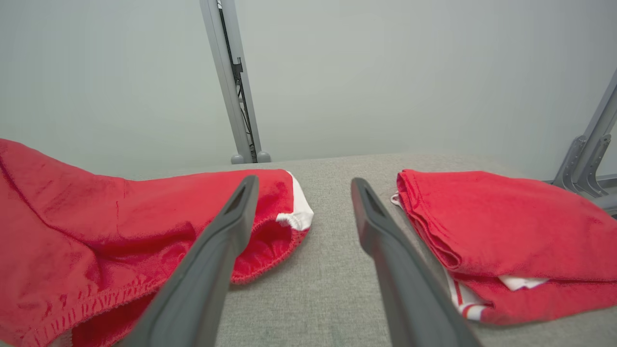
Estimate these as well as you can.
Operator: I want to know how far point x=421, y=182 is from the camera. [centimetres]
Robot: I'd say 25 centimetres.
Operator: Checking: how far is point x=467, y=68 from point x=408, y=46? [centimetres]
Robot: I get 17 centimetres.
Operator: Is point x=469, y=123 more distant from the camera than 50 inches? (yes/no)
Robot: No
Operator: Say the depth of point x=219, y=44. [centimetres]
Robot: Around 56 centimetres.
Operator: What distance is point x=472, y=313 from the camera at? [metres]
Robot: It's about 0.15 metres away.
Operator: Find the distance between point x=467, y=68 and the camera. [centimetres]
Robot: 59 centimetres.
